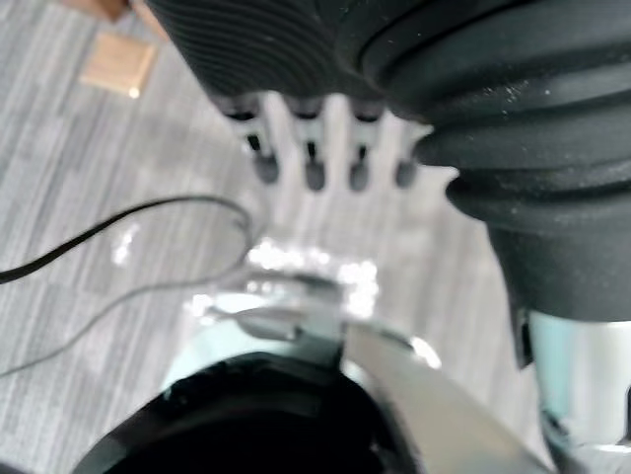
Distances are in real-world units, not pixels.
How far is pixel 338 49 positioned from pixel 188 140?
2.006ft

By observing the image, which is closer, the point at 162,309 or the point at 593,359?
the point at 593,359

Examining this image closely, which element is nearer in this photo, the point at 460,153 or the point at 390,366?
the point at 460,153

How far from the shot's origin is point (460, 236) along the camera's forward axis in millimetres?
614

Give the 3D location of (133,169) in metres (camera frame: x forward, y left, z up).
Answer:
(0.580, 0.371, 0.147)

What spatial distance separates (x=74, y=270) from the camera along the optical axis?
0.555 metres

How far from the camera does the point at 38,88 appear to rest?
1.909ft

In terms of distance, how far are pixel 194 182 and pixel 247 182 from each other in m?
0.103

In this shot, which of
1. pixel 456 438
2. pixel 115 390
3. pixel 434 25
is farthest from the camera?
pixel 115 390

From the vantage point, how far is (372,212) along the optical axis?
60.3cm

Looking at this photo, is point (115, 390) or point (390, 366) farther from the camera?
point (115, 390)

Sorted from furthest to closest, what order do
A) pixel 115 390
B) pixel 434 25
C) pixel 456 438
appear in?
pixel 115 390
pixel 456 438
pixel 434 25

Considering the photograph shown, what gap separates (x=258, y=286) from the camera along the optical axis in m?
0.574

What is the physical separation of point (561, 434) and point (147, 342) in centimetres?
61.7

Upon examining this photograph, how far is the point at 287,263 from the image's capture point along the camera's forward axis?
58.2 cm

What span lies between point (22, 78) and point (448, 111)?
0.868 meters

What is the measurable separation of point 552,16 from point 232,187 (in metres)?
0.592

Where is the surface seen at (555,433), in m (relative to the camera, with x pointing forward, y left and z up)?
(0.110, -0.085, -0.069)

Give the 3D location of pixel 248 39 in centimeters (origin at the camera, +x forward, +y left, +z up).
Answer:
(7.1, 1.8, 4.9)

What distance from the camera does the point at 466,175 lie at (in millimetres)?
69

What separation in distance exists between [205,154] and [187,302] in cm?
29.0

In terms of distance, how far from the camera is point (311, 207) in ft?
1.953

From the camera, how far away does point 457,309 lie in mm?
602
